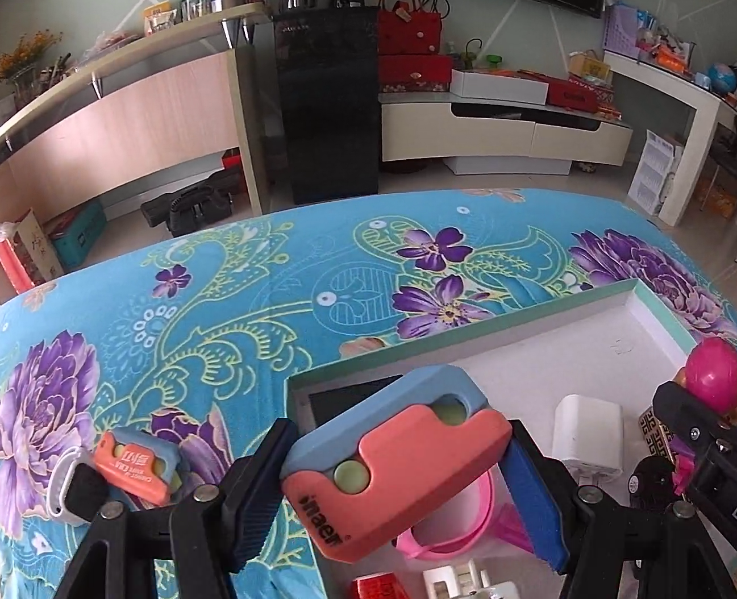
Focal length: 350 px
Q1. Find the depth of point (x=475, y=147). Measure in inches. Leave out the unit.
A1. 49

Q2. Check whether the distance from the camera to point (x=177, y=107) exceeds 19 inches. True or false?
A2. True.

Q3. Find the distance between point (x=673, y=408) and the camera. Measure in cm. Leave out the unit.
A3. 10

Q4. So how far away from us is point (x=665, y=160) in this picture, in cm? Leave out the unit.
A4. 107

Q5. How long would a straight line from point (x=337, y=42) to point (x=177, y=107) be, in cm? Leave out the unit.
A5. 63

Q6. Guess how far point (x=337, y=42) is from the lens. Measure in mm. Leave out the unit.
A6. 870

